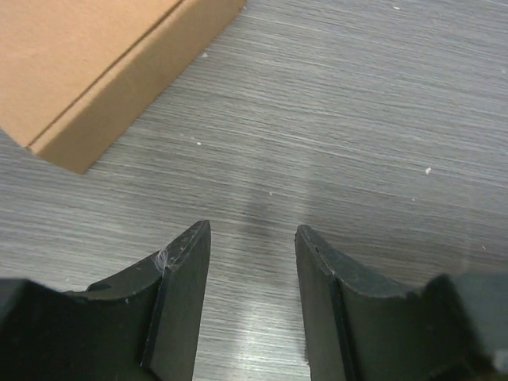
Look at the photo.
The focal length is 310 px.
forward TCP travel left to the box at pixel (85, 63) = 8 centimeters
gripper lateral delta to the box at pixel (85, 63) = 9 centimeters to the left
